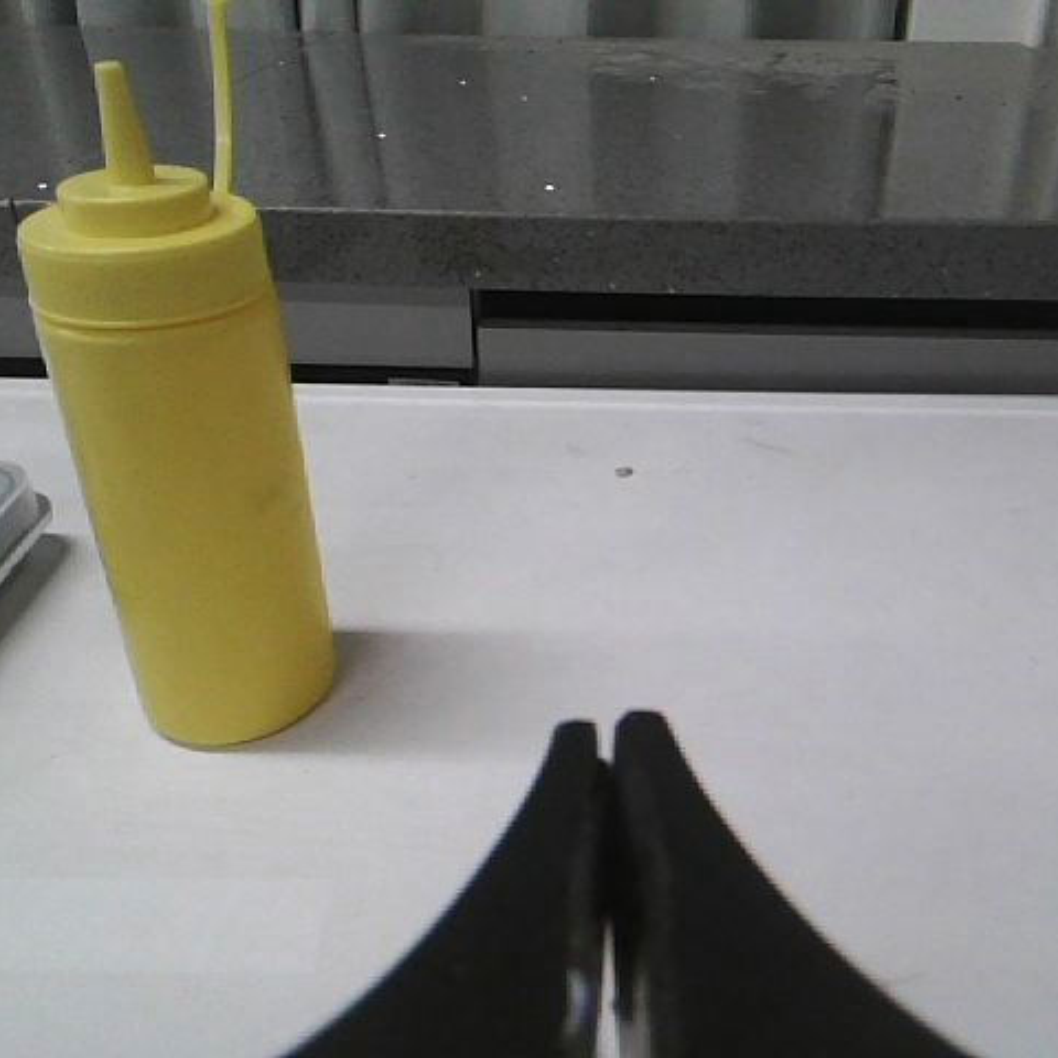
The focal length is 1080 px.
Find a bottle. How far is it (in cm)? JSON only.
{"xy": [157, 314], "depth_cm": 27.6}
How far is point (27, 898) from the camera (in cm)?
29.6
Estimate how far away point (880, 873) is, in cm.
30.7
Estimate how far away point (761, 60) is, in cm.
94.5
